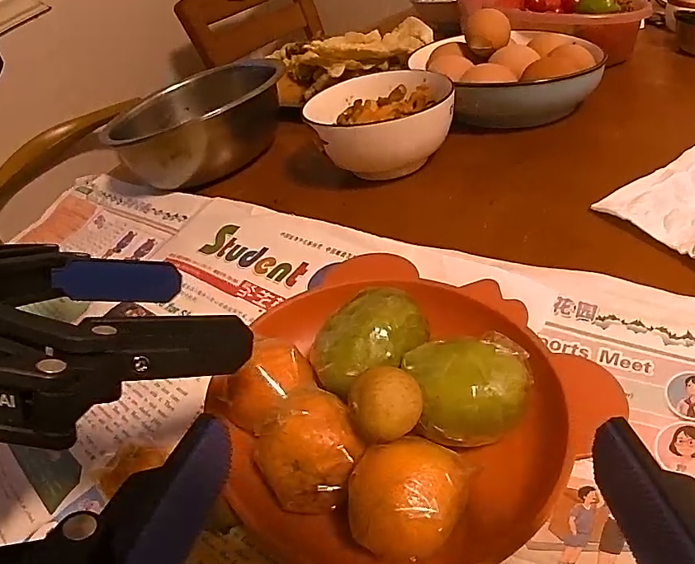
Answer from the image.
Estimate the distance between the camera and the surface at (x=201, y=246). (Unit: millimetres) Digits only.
346
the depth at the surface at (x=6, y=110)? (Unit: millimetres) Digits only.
869
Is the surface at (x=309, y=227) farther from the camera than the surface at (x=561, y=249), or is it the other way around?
surface at (x=309, y=227)
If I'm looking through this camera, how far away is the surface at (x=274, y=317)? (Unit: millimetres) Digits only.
242
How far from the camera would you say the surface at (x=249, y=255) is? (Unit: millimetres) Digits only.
323
